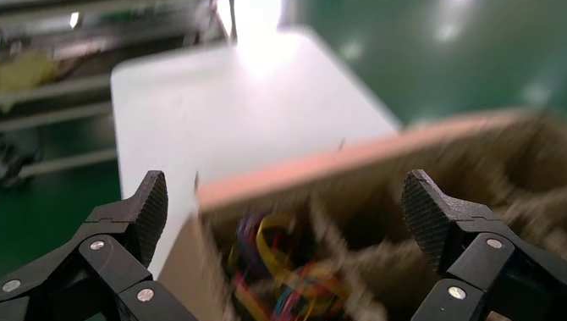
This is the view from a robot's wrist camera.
How do the spot at x=380, y=240 and the spot at x=422, y=277 compare, which is closer to the camera? The spot at x=422, y=277
Which is the closer of the two, the spot at x=255, y=281 or the spot at x=92, y=197? The spot at x=255, y=281
Report the depth value at the spot at x=93, y=160. About 1.841 m
Which is the closer of the two, the spot at x=401, y=213 or the spot at x=73, y=155? The spot at x=401, y=213
Quick check: how far is the spot at x=255, y=281 from the spot at x=401, y=213? About 0.161 m
Any idea how far the spot at x=380, y=240 is from the spot at x=422, y=277? About 0.072 m
